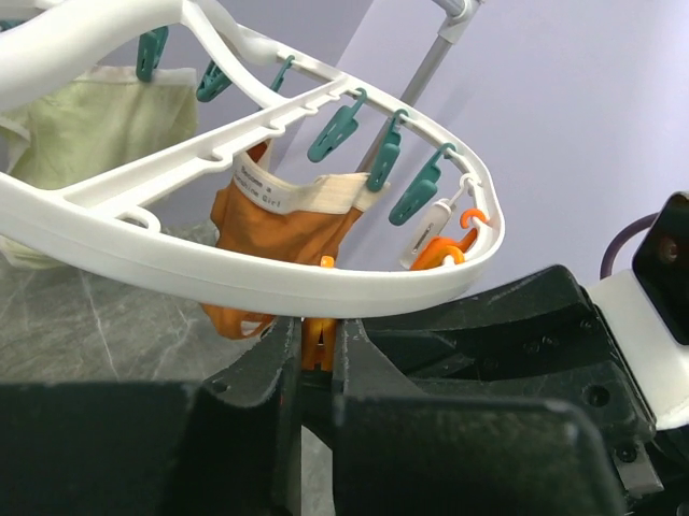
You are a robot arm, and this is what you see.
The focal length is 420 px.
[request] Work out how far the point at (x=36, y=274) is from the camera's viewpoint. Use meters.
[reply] Close to 0.556 meters.
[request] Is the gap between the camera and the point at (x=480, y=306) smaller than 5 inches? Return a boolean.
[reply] False
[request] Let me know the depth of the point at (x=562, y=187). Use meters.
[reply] Close to 0.621 meters.
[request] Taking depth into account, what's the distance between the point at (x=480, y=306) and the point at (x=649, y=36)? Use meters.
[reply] Around 0.585 meters, point to point.
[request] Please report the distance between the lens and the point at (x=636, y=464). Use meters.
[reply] I'd say 0.127 meters.
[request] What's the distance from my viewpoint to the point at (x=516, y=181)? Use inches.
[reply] It's 25.7 inches away.
